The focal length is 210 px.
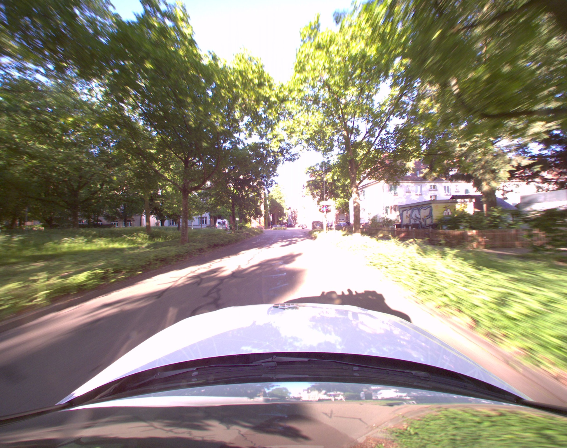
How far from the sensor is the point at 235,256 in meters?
10.7

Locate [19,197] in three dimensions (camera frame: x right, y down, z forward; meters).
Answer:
(-22.05, -2.05, 17.45)

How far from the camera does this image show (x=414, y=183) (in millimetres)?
29021

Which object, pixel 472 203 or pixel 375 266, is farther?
pixel 472 203

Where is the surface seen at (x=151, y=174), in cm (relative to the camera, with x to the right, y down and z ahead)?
(-772, -271, 1200)

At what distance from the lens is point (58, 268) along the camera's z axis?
545 centimetres

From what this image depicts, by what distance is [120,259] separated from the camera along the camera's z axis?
21.1 feet

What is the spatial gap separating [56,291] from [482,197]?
18.8m

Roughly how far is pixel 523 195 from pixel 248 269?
49.4 ft

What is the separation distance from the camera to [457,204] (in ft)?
51.7

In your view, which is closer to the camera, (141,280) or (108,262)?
(108,262)

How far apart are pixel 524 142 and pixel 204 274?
817cm

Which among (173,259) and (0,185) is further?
(0,185)

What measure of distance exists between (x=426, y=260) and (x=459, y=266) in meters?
0.72

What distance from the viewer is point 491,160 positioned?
12.6 metres

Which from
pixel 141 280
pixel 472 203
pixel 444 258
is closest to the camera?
pixel 444 258

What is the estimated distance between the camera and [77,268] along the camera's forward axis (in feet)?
18.0

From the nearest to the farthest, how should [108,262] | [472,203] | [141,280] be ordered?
1. [108,262]
2. [141,280]
3. [472,203]

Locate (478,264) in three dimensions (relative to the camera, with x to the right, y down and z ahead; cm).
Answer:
(393, 85, 436)

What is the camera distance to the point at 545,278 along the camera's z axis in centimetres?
294

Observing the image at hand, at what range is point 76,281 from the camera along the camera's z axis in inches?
195

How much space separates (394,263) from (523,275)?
2686mm

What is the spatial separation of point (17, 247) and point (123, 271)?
7.87 m
